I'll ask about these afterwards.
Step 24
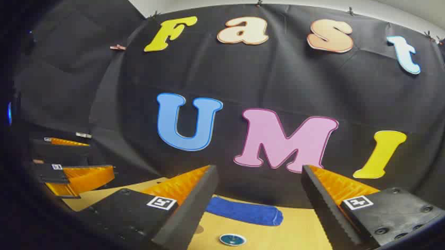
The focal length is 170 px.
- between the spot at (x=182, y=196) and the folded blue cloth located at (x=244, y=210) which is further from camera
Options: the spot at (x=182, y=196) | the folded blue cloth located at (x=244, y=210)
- the folded blue cloth located at (x=244, y=210)
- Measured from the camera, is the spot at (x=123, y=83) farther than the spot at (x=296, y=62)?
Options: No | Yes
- Yes
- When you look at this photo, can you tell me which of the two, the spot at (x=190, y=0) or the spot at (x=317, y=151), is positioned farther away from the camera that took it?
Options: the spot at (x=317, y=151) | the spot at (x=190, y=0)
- the spot at (x=190, y=0)
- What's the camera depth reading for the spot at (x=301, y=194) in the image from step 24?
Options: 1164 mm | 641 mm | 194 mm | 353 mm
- 641 mm
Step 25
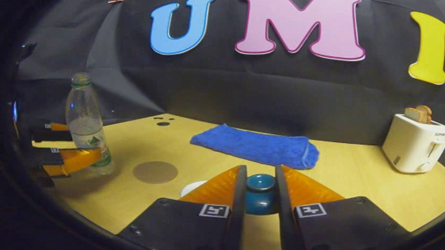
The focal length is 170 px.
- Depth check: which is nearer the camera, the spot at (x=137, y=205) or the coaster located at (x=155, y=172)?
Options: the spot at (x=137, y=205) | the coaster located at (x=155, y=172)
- the spot at (x=137, y=205)
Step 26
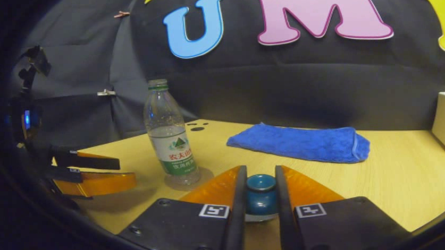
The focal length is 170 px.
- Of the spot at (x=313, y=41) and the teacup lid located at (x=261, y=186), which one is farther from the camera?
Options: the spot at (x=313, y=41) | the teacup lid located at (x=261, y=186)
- the spot at (x=313, y=41)
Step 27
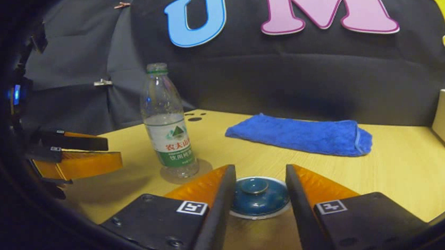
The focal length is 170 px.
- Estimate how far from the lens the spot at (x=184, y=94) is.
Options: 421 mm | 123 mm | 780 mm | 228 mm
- 780 mm
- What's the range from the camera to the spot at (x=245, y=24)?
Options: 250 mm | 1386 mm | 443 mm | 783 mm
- 443 mm
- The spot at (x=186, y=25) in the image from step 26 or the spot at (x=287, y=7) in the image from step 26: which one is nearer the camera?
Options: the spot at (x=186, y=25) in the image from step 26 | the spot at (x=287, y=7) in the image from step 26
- the spot at (x=287, y=7) in the image from step 26
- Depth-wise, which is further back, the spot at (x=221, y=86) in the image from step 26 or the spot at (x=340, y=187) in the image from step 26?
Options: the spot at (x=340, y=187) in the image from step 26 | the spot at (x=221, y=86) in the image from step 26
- the spot at (x=221, y=86) in the image from step 26
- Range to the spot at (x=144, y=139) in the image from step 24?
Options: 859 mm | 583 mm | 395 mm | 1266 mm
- 859 mm
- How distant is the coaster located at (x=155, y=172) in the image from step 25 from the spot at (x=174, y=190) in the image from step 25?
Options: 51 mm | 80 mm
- 80 mm
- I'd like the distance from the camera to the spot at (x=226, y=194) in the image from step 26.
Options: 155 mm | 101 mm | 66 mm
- 101 mm
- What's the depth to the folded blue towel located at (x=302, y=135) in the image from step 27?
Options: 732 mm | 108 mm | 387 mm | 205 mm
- 387 mm
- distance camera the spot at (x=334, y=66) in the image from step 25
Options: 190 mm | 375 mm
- 375 mm
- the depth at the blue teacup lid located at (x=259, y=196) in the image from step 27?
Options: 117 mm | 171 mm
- 171 mm
